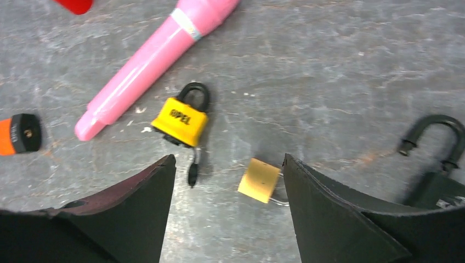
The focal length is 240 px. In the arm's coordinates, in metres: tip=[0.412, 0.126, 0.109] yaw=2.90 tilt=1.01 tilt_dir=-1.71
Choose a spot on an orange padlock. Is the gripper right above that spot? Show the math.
Orange padlock: at (20, 128)
Where the gripper would land: (245, 159)
Offset right in the picture ~ -0.254 m
Offset up in the picture ~ 0.034 m
Picture right, in the arm's axes = (cos(yaw), sin(yaw)) = (cos(2.90), sin(2.90)) = (-0.971, 0.239)
Picture up, in the arm's axes = (-sin(yaw), cos(yaw)) = (-0.239, -0.971)
Move = offset right * picture right + offset up * picture up = -0.254 * (-0.971, 0.239) + 0.034 * (-0.239, -0.971) = (0.239, -0.094) m
Target = tip + move = (0.412, 0.126) + (0.239, -0.094) = (0.651, 0.032) m
Length of the move = sqrt(0.239**2 + (-0.094)**2) = 0.257 m
Lined up (within 0.02 m)? 0.257 >= 0.02, so no
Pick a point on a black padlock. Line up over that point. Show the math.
Black padlock: at (438, 193)
Where the gripper would land: (245, 159)
Offset right in the picture ~ 0.164 m
Offset up in the picture ~ -0.027 m
Picture right, in the arm's axes = (cos(yaw), sin(yaw)) = (cos(2.90), sin(2.90)) = (-0.971, 0.239)
Picture up, in the arm's axes = (-sin(yaw), cos(yaw)) = (-0.239, -0.971)
Move = offset right * picture right + offset up * picture up = 0.164 * (-0.971, 0.239) + (-0.027) * (-0.239, -0.971) = (-0.153, 0.065) m
Target = tip + move = (0.412, 0.126) + (-0.153, 0.065) = (0.259, 0.191) m
Length of the move = sqrt((-0.153)**2 + 0.065**2) = 0.166 m
Lined up to begin with (within 0.02 m)? 0.166 >= 0.02, so no
